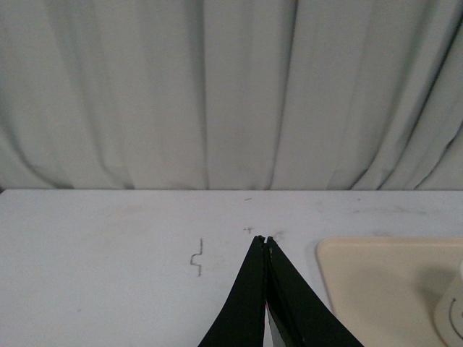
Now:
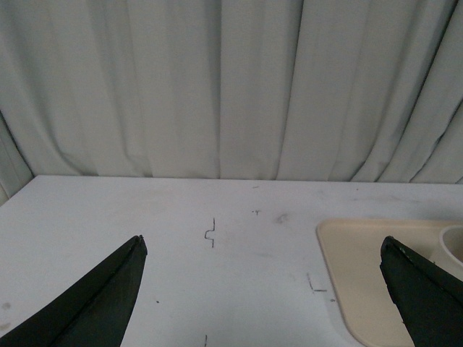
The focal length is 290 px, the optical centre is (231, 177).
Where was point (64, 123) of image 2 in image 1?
[30, 133]
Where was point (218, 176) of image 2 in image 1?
[207, 187]
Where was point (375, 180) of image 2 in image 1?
[377, 188]
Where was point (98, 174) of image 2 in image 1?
[73, 187]
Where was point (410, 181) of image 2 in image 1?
[415, 188]
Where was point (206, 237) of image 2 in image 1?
[192, 263]
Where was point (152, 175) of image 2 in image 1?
[133, 187]
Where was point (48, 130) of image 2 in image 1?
[11, 141]
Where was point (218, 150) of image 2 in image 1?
[205, 160]
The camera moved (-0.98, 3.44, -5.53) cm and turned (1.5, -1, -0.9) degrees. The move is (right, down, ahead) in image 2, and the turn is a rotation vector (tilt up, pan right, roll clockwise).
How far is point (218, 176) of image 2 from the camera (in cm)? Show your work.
In image 1: (207, 187)
Lens distortion: small
Without the rotation = (207, 187) rotated by (-1.5, 1, 0.9) degrees = (212, 194)
Parallax in y = 194 - 176 = 18 px
Pixels from centre = 194 - 177 = 17 px
Depth = (focal length * move down - pixels from centre * move ahead) / parallax = (290 * 3.44 - 17 * (-5.53)) / 18 = (997.6 - (-94.01)) / 18 = 1091.61 / 18 = 60.6 cm
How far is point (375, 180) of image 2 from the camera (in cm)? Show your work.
In image 1: (377, 188)
Lens distortion: small
Without the rotation = (377, 188) rotated by (-1.5, 1, 0.9) degrees = (383, 198)
Parallax in y = 198 - 180 = 18 px
Pixels from centre = 198 - 177 = 21 px
Depth = (focal length * move down - pixels from centre * move ahead) / parallax = (290 * 3.44 - 21 * (-5.53)) / 18 = (997.6 - (-116.13)) / 18 = 1113.73 / 18 = 61.9 cm
